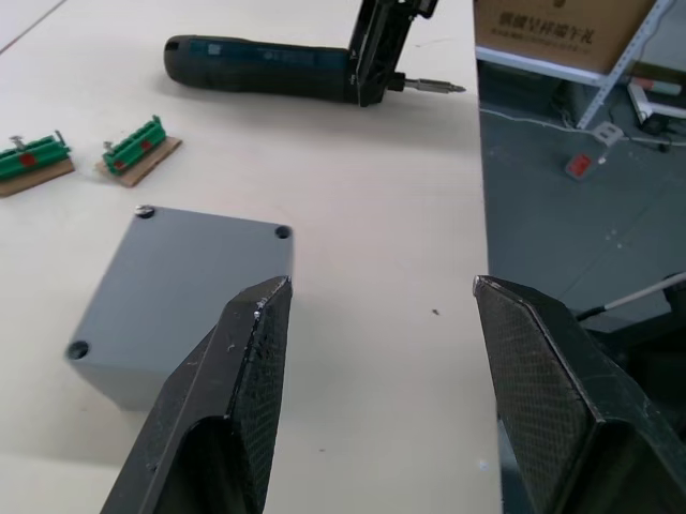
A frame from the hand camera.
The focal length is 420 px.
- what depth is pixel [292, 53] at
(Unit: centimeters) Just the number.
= 31.8
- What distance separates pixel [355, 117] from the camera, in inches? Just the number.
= 13.4
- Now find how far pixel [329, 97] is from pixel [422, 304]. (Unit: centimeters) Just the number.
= 18.9
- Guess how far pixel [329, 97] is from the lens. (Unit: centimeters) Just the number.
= 33.9
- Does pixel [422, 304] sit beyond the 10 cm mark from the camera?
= Yes.
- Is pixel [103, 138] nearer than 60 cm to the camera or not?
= Yes.
